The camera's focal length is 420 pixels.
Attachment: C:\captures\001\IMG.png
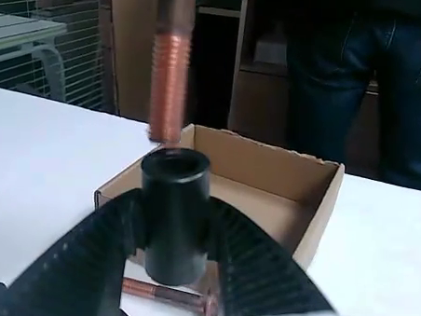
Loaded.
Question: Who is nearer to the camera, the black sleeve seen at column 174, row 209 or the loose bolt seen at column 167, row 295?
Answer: The black sleeve sits closer.

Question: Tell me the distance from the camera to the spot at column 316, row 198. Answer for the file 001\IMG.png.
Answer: Its depth is about 39.6 cm.

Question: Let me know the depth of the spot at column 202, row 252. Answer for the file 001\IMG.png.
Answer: Estimated at 13.3 cm.

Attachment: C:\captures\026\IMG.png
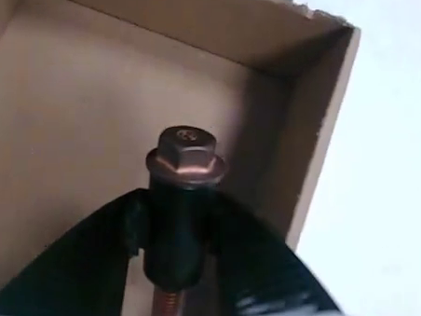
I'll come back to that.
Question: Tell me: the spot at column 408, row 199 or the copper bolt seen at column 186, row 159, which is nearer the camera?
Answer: The copper bolt seen at column 186, row 159 is the nearer one.

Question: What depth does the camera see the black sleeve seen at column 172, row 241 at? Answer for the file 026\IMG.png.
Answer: Around 12.8 cm.

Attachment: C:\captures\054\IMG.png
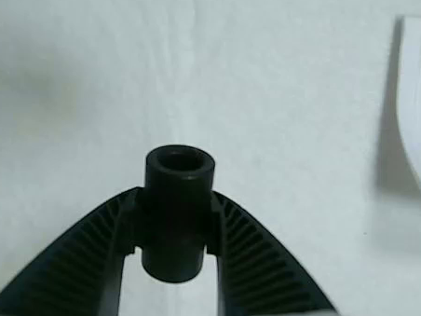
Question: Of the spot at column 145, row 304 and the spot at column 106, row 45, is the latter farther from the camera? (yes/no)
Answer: No.

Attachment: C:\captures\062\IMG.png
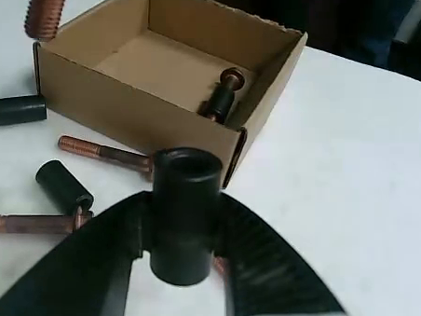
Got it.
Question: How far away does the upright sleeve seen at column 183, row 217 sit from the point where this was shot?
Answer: Looks like 12.2 cm.

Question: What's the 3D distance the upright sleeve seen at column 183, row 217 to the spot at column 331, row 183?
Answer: The distance is about 20.8 cm.

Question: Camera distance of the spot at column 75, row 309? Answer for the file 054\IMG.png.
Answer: The depth is 8.3 cm.

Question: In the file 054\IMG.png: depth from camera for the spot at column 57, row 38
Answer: Estimated at 18.5 cm.

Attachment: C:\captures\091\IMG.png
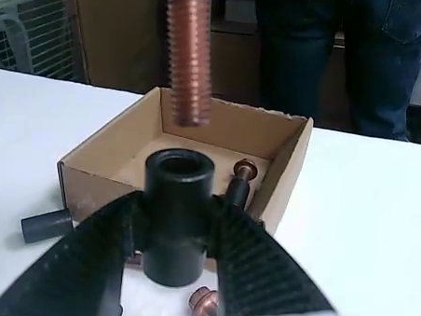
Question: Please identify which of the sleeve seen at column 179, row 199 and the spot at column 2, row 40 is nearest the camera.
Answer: The closer one is the sleeve seen at column 179, row 199.

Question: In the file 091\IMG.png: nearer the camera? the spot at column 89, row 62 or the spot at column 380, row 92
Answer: That's the spot at column 380, row 92.

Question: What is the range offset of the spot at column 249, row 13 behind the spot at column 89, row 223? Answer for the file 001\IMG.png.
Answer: 91.3 cm more distance.

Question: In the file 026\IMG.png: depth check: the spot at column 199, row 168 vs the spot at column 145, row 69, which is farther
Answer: The spot at column 145, row 69, it's more distant.

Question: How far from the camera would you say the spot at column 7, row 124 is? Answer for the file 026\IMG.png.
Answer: Looks like 18.3 cm.

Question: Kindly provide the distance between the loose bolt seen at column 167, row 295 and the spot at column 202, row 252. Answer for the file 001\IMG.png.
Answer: Best guess: 16.6 cm.

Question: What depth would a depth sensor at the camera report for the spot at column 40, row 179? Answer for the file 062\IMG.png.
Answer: Depth: 24.4 cm.

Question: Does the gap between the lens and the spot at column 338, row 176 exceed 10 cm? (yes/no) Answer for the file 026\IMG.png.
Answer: Yes.

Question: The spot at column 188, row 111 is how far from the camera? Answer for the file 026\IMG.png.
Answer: Its depth is about 19.1 cm.

